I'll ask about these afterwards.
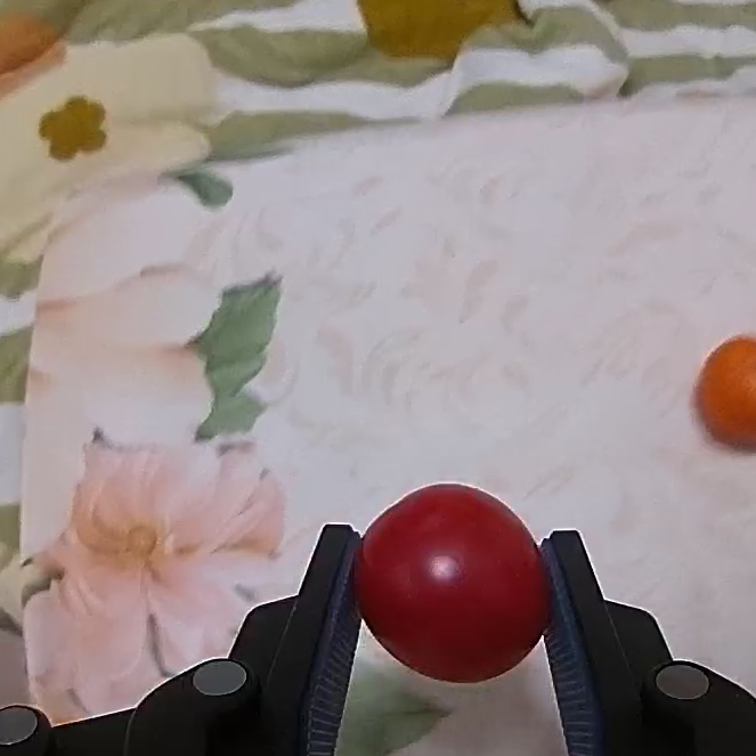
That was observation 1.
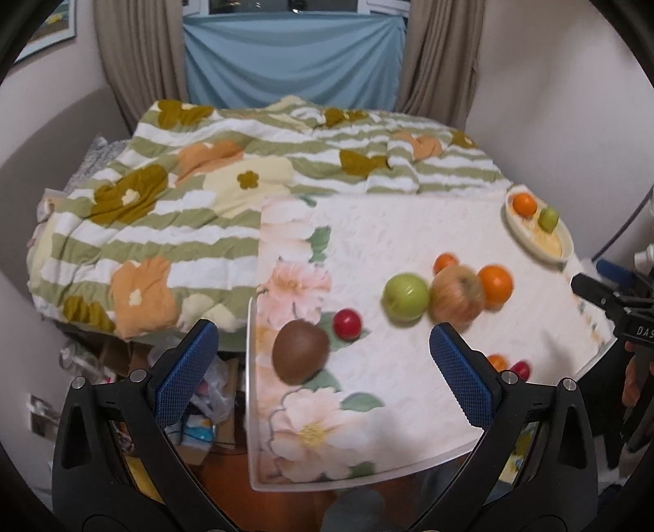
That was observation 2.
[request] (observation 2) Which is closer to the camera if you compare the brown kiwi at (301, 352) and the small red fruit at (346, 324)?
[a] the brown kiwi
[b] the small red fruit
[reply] a
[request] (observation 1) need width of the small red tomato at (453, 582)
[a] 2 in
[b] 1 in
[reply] b
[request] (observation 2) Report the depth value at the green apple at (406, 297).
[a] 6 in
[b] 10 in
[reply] b
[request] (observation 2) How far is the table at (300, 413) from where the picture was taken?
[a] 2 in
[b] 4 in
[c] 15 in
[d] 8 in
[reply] d
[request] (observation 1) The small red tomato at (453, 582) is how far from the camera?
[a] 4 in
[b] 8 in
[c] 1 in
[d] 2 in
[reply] a
